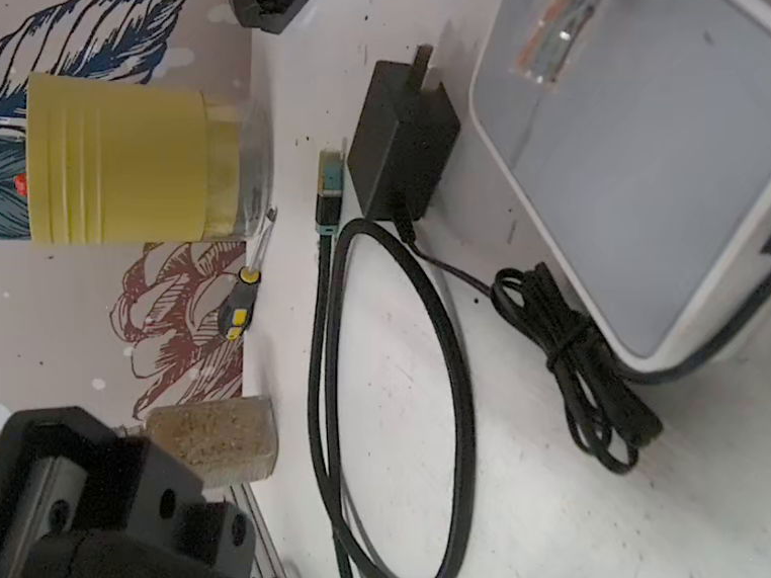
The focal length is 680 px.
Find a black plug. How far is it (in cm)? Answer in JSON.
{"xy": [408, 120], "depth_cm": 24.5}
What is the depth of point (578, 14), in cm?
11.9
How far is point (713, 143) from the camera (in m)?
0.123
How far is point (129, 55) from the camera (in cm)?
59.9
